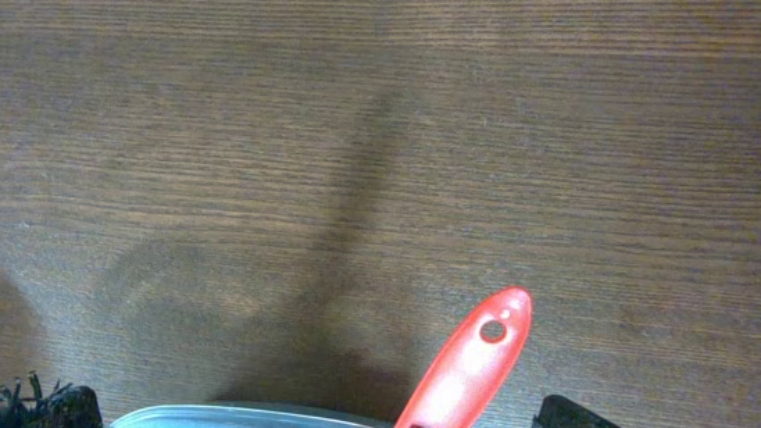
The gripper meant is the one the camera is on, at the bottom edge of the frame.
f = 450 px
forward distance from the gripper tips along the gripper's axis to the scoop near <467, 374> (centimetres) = 3.2
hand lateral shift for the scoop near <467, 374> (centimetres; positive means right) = +4.2
